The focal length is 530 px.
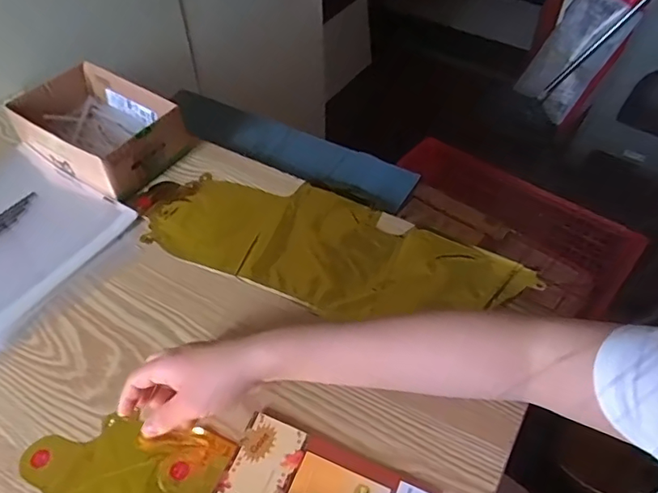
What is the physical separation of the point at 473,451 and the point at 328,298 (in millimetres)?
199

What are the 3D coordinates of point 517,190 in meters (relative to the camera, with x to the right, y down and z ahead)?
(0.386, -0.115, 1.093)

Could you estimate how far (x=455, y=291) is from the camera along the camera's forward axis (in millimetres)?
555

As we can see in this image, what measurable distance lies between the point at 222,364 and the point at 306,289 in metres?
0.177

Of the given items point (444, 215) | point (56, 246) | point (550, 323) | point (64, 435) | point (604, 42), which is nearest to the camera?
point (550, 323)

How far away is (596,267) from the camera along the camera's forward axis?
3.497ft

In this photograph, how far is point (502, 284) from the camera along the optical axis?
1.844 feet

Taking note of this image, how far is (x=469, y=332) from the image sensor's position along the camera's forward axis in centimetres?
40.2

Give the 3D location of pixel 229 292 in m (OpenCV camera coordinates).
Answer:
(-0.104, 0.048, 0.557)

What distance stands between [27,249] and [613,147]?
1976 millimetres

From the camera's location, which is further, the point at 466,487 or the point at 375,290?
the point at 375,290

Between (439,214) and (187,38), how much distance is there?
0.636m

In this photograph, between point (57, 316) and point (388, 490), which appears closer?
point (388, 490)

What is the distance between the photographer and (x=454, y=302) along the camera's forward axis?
1.803 ft

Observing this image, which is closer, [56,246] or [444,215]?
[56,246]

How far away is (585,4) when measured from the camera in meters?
1.985

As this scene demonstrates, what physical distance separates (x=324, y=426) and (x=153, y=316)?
0.208 m

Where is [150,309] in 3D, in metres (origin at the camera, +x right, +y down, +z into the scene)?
(-0.181, 0.064, 0.544)

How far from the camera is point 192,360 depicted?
15.90 inches

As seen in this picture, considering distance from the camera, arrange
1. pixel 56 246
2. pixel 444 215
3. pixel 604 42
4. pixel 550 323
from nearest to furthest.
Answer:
1. pixel 550 323
2. pixel 56 246
3. pixel 444 215
4. pixel 604 42

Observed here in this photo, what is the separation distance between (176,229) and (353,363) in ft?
0.988

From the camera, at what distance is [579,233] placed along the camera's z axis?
108.3cm

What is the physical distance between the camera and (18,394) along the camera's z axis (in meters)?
0.484
